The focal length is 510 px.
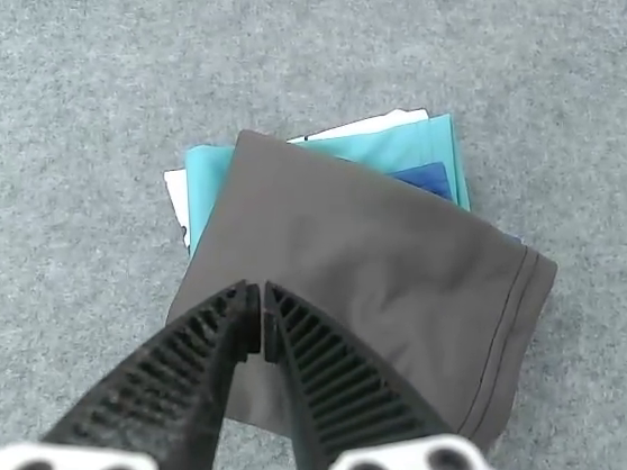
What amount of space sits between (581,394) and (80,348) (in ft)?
1.00

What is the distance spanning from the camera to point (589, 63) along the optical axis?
1.242 feet

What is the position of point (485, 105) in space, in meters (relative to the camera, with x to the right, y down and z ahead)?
(0.120, -0.091, 0.363)

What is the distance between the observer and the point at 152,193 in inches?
12.80

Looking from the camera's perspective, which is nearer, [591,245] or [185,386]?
[185,386]

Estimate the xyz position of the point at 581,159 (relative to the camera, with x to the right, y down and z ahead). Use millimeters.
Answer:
(183, -52, 360)

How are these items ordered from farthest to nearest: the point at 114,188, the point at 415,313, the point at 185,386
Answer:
the point at 114,188 → the point at 415,313 → the point at 185,386

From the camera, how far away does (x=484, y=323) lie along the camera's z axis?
0.26 meters

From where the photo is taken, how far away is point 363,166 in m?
0.28

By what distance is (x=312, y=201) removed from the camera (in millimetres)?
269

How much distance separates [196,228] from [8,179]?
0.434 feet

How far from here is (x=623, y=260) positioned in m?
0.35

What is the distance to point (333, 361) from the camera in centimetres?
10.8

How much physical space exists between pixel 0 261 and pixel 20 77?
12.6 cm

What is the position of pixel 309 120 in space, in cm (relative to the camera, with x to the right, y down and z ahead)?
(-0.3, -7.8, 34.8)

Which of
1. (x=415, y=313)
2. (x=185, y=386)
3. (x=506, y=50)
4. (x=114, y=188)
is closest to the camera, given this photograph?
(x=185, y=386)

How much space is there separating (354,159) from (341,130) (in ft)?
0.11

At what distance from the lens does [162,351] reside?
0.338 ft

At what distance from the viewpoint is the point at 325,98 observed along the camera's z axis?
1.158 ft

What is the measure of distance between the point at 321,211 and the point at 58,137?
189 mm

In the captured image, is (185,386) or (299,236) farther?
(299,236)

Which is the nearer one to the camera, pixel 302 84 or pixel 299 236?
pixel 299 236

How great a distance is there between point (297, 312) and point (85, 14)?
325 mm
